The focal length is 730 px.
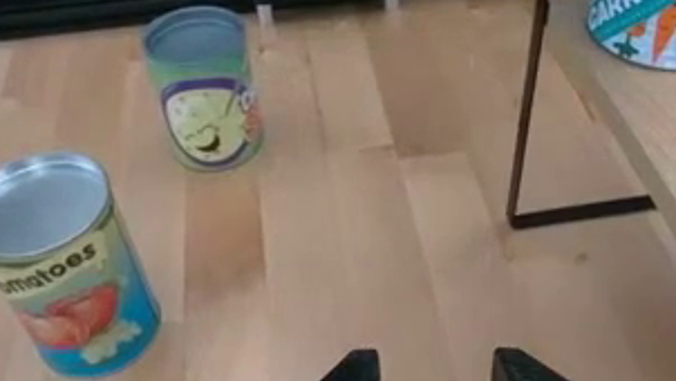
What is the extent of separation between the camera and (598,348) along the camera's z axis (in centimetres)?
38.2

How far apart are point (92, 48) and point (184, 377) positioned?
1.108 feet

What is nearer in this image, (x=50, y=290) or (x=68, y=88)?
(x=50, y=290)

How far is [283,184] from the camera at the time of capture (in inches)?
19.11

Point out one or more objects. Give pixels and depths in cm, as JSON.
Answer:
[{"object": "tomato can", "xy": [70, 265], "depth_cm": 33.0}]

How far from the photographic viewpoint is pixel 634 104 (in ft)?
0.962

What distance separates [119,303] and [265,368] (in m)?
0.083

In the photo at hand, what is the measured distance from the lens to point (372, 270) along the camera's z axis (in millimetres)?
430

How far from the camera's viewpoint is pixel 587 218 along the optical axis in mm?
450

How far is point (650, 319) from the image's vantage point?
0.394 metres

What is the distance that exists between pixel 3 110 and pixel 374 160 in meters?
0.285

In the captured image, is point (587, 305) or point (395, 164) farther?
point (395, 164)

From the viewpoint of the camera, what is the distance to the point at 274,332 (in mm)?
401

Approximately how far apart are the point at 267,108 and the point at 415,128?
111mm

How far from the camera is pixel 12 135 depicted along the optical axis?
1.756ft

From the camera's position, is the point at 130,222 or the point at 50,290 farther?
the point at 130,222

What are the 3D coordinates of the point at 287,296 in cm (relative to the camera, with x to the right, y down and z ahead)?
(-2.9, 6.2, 41.8)

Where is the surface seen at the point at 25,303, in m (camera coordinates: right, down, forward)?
(-0.144, 0.053, 0.337)
